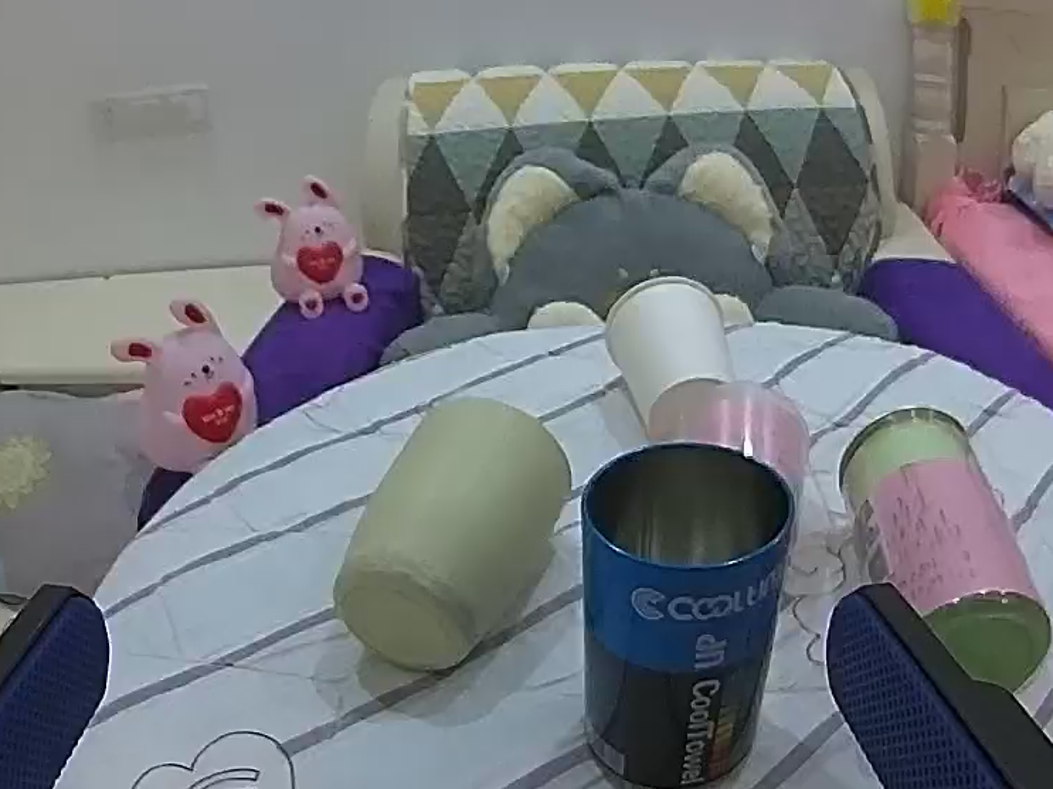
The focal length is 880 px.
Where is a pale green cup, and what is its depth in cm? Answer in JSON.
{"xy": [449, 529], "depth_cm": 33.3}
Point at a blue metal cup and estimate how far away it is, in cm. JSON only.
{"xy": [683, 628], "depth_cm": 23.6}
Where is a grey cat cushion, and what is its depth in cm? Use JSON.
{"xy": [610, 245], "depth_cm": 102.8}
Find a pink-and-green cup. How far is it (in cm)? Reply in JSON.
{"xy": [950, 550], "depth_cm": 27.3}
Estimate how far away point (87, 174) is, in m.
1.49
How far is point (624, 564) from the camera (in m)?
0.24
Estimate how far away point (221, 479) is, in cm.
48.2
